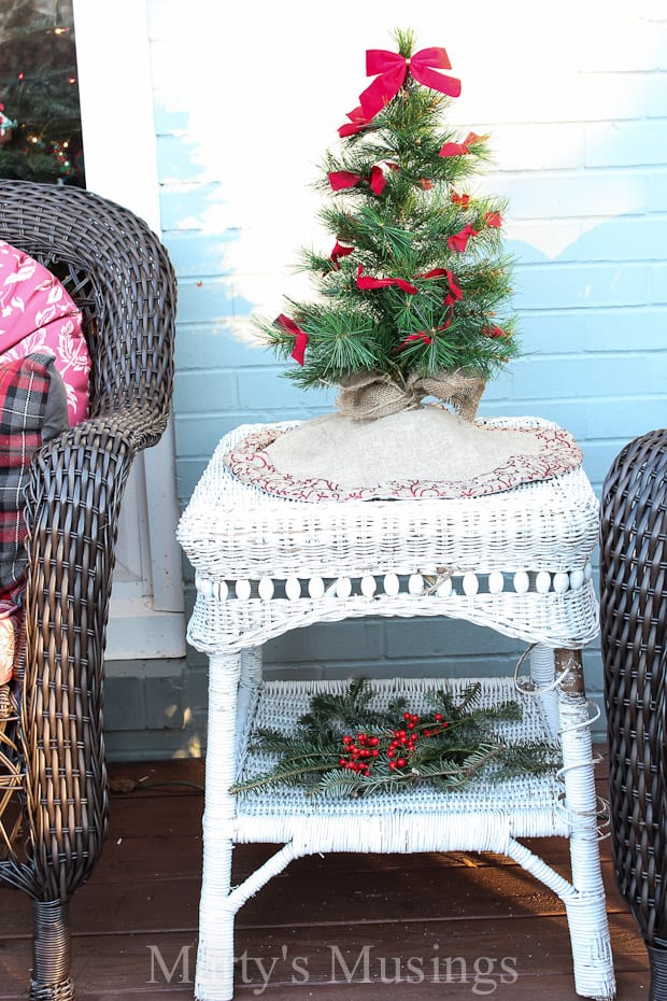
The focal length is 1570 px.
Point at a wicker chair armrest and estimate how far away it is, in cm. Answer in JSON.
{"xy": [71, 645], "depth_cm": 159.2}
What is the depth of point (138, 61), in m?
2.158
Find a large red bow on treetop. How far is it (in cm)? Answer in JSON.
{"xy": [398, 73], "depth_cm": 173.8}
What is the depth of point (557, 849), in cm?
202.7
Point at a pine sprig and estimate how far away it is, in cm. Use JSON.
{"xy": [396, 746], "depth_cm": 185.0}
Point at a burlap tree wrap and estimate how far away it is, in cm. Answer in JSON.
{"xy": [408, 394], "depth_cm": 181.6}
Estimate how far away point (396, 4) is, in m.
2.138
